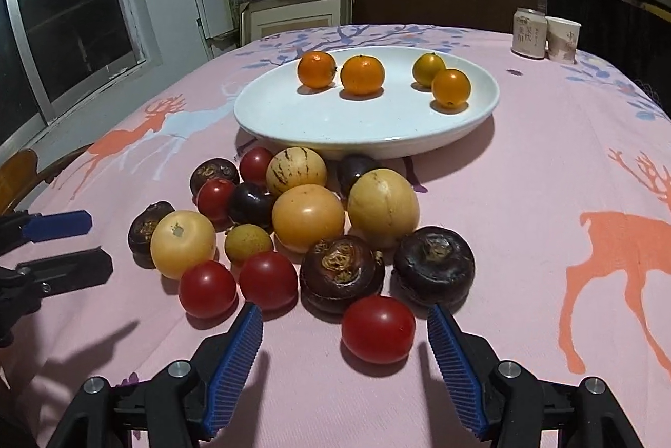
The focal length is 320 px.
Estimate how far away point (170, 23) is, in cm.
111.1
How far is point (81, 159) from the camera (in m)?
0.32
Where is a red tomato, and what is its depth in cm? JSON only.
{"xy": [378, 330], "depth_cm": 11.9}
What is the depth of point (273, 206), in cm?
18.5
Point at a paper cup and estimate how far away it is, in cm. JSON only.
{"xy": [562, 39], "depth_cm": 39.2}
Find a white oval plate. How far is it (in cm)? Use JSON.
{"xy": [293, 122], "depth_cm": 29.1}
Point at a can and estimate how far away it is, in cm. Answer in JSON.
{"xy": [528, 32], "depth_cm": 41.1}
